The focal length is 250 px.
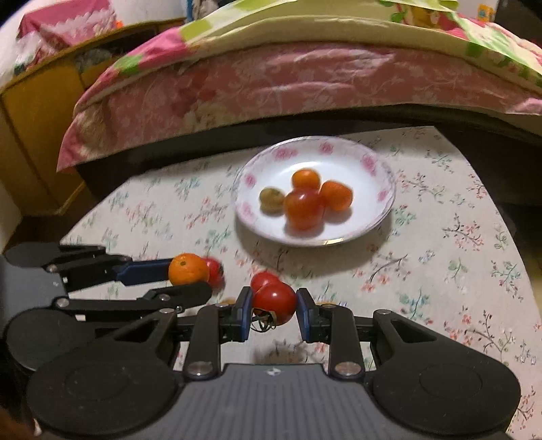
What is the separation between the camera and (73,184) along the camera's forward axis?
706mm

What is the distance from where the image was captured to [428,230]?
0.238 m

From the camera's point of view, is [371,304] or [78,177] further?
[78,177]

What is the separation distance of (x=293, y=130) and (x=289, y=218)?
0.171 meters

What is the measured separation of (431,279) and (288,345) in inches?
5.78

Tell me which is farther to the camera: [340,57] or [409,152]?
[409,152]

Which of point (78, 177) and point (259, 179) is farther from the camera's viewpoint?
point (78, 177)

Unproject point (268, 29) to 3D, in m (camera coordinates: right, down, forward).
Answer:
(-0.007, -0.285, 0.264)

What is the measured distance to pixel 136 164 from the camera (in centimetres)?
41.8

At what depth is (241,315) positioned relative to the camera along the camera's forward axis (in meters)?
0.102

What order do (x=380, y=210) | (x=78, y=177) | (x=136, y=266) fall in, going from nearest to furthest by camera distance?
(x=136, y=266) < (x=380, y=210) < (x=78, y=177)

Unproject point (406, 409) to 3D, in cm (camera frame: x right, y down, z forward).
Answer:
(2.8, 3.7, 3.9)

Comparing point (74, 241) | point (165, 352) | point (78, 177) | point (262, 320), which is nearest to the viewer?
point (165, 352)

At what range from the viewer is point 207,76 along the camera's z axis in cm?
31.1

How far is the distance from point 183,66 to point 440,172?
404mm

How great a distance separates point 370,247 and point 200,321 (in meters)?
0.200

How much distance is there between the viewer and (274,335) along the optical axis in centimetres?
20.3

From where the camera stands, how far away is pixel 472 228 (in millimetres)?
225

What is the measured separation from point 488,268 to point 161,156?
0.506 metres

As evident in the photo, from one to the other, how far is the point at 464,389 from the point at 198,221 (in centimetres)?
30.7

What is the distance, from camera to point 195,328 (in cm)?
7.9

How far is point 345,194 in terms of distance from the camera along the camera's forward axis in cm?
24.7

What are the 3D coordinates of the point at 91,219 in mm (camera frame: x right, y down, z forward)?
(-303, -28, 341)
